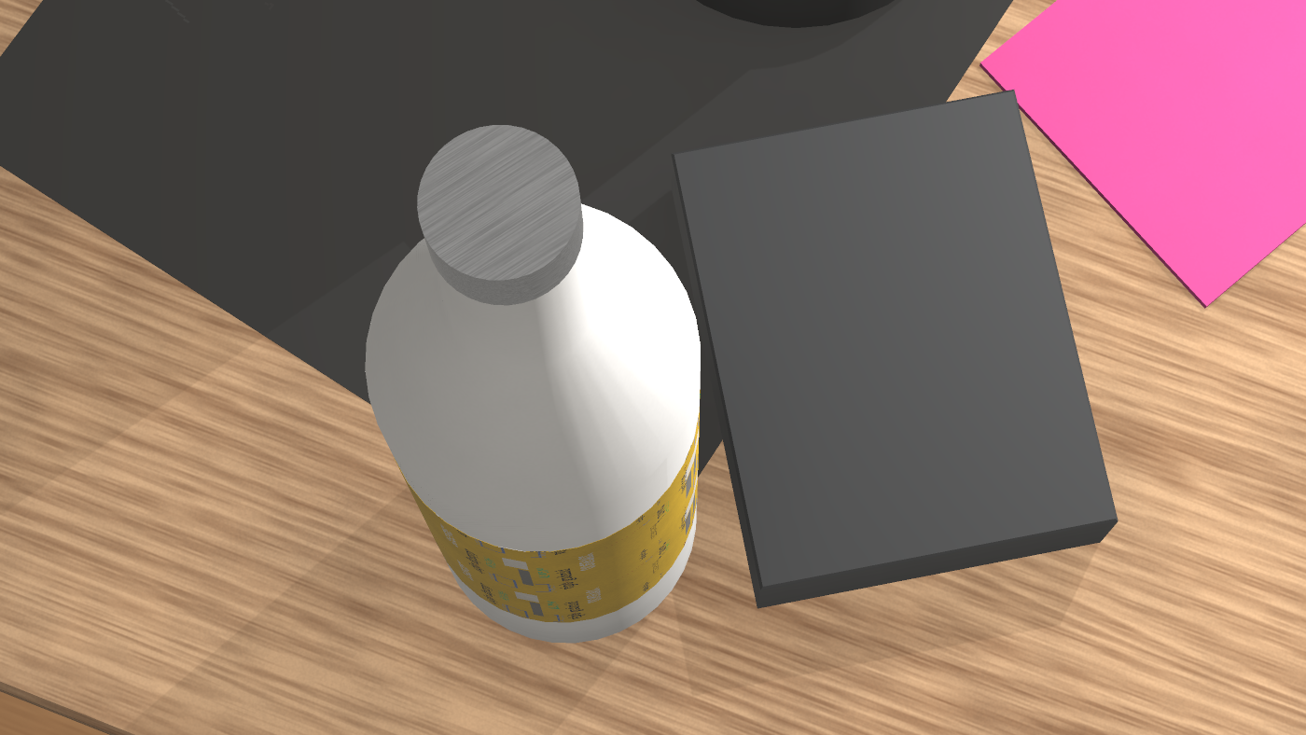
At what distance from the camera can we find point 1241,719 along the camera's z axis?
760 millimetres

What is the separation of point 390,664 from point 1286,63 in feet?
1.071

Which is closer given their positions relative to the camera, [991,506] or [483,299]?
[483,299]

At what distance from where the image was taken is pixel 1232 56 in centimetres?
80.7

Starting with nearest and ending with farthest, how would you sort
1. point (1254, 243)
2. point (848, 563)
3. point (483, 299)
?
1. point (483, 299)
2. point (848, 563)
3. point (1254, 243)

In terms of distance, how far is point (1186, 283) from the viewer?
78.9 centimetres

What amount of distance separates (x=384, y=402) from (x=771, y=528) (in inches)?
7.23

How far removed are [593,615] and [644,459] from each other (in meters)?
0.147

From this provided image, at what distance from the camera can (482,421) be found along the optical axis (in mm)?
559

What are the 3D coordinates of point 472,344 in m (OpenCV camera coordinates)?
(-0.037, -0.005, 0.534)

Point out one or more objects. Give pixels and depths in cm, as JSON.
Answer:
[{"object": "bottle", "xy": [539, 392], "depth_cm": 54.9}]

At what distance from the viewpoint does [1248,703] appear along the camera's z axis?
761 millimetres

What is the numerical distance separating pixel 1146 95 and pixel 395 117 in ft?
0.752

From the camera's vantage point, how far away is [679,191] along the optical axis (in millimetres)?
765

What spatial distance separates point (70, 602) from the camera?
0.772 metres

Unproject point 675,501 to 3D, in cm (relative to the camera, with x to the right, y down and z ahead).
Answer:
(0.6, 3.3, 65.3)

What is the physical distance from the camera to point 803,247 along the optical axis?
75.9cm

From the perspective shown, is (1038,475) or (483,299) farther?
(1038,475)
